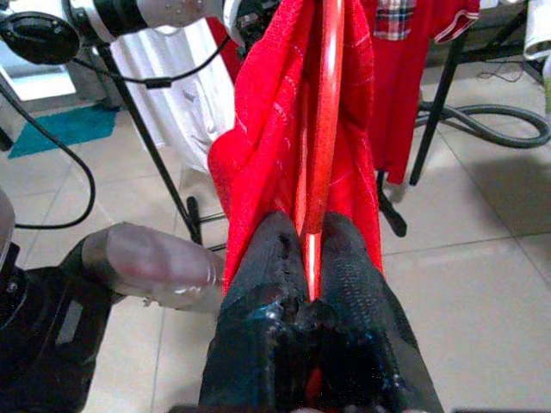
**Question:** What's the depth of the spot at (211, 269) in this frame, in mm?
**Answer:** Seen from the camera, the spot at (211, 269) lies at a depth of 516 mm.

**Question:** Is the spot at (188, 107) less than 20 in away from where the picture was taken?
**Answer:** No.

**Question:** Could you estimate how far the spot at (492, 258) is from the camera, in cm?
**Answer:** The spot at (492, 258) appears at a camera distance of 98.1 cm.

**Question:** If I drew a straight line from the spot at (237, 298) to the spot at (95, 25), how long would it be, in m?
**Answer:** From the spot at (237, 298) to the spot at (95, 25) it is 0.386 m.

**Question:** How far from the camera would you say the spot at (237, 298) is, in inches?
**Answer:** From the lens, the spot at (237, 298) is about 2.4 in away.

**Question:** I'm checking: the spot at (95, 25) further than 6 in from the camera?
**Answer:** Yes.

